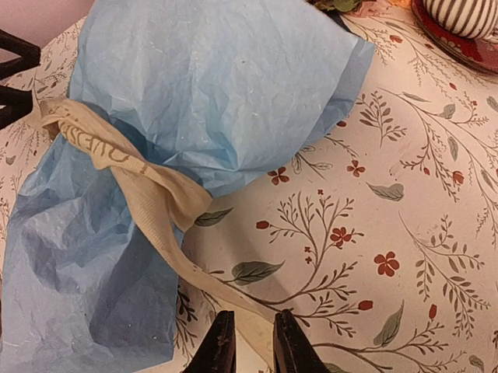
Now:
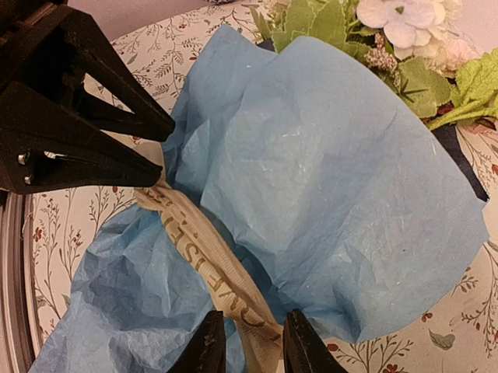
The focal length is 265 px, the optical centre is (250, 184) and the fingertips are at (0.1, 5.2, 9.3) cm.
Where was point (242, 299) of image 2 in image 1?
[109, 144]
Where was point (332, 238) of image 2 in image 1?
[184, 84]
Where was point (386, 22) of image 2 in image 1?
out of view
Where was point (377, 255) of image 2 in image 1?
[223, 77]
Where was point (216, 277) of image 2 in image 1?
[89, 137]
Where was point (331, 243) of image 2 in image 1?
[186, 89]
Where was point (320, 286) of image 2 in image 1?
[195, 135]
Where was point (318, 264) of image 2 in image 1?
[182, 112]
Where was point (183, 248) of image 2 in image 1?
[69, 134]
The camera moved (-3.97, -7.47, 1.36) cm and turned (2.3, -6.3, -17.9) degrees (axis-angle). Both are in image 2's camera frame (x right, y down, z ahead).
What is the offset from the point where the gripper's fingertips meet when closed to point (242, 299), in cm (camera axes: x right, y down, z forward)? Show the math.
Same point in image 1: (109, 144)
Lens distortion: too large to triangulate
Estimated depth ≈ 9.7 cm
Right of the camera ≈ -0.3 cm
Down from the camera ≈ 4.5 cm
Offset = (right, down, depth) − fingertips = (-0.3, 4.5, 9.7) − (0.1, 5.2, 9.3) = (-0.4, -0.7, 0.4) cm
Would closing now pinch that exact spot? maybe
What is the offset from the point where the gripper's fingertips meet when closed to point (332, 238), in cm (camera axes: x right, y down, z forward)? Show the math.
Same point in image 1: (184, 84)
Lens distortion: too large to triangulate
Estimated depth ≈ 10.9 cm
Right of the camera = (x − centre x) × depth ÷ focal length = (332 − 250) × 10.9 ÷ 265 = 3.4 cm
Down from the camera = (y − centre y) × depth ÷ focal length = (238 − 184) × 10.9 ÷ 265 = 2.2 cm
Offset = (right, down, depth) − fingertips = (3.4, 2.2, 10.9) − (0.1, 5.2, 9.3) = (3.3, -3.0, 1.6) cm
Would closing now pinch that exact spot? no
